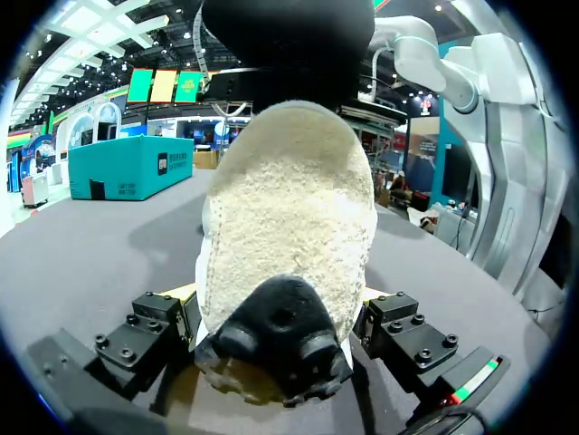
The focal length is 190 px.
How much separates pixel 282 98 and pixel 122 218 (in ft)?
1.035

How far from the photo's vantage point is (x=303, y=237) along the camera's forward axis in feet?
0.220

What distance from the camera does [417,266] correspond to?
19.8cm

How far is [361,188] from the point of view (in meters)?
0.073

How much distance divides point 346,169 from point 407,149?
433.8 cm

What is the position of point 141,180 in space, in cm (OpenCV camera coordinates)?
(-29.8, -7.4, 32.2)

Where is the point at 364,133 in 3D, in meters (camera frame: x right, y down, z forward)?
(1.225, -1.222, 2.488)

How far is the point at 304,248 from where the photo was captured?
0.218 feet

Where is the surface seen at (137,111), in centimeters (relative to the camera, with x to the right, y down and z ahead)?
(-440.1, -319.3, 393.9)

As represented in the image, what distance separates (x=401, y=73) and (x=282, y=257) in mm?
523

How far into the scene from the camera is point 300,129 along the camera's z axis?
7.1cm

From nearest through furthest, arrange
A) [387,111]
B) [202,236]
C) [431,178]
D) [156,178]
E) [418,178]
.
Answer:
1. [387,111]
2. [202,236]
3. [156,178]
4. [431,178]
5. [418,178]

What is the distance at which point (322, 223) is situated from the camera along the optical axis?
0.224 ft

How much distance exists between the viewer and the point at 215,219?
7.1 cm

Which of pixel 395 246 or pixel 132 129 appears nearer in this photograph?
pixel 395 246

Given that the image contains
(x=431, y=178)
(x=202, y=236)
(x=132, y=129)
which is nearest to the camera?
(x=202, y=236)

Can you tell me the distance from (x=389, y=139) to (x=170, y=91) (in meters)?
5.699

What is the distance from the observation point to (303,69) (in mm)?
78

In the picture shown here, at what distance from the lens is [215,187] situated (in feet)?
0.244

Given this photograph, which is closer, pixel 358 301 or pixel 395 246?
pixel 358 301

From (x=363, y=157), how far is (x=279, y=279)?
6.0cm

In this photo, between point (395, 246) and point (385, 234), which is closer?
point (395, 246)

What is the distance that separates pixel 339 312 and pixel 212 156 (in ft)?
11.681
